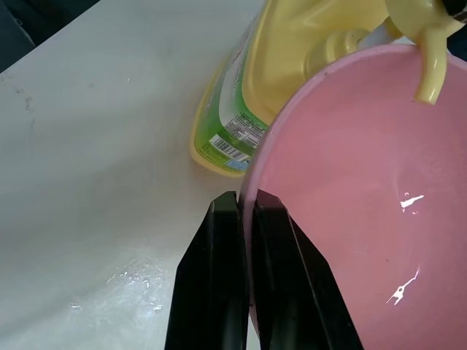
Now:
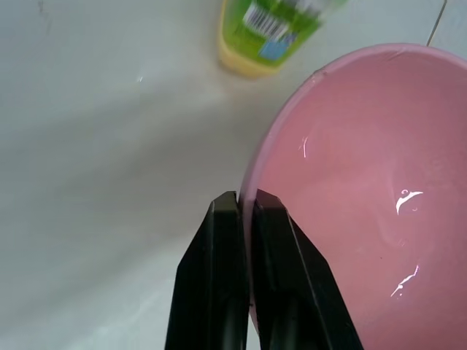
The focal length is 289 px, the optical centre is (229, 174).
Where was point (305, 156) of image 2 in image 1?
hidden
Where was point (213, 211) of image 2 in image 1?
on the gripper
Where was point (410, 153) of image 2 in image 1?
hidden
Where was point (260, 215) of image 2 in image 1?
on the gripper
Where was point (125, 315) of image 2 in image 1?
out of view
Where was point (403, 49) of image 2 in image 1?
moved
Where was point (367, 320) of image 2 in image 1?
out of view
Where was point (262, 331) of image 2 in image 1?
on the gripper
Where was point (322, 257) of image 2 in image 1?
on the gripper
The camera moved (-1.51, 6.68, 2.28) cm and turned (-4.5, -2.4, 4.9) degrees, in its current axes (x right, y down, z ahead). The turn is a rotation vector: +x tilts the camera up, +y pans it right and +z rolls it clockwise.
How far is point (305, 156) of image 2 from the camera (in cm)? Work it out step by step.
In image 1: hidden, so can't triangulate
Depth by eye ≈ 12.7 cm
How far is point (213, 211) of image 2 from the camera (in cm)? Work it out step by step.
In image 1: it moves with the camera, so can't triangulate
Depth by eye ≈ 7.5 cm
